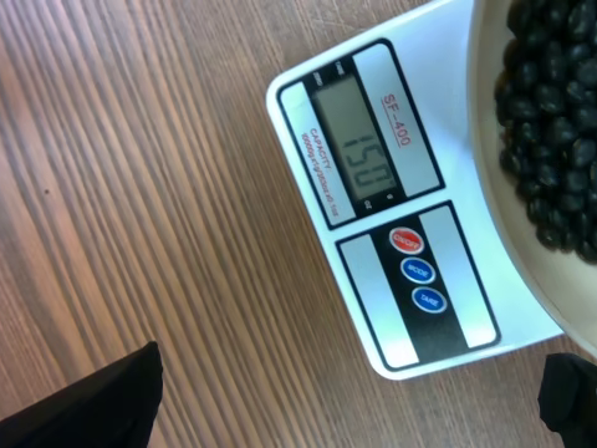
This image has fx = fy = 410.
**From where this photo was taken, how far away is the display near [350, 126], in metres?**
0.174 m.

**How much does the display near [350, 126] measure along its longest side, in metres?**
0.050 m.

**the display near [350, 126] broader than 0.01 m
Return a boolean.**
True

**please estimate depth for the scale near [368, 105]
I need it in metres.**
0.171 m.

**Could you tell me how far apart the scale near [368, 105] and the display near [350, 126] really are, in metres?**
0.012 m.

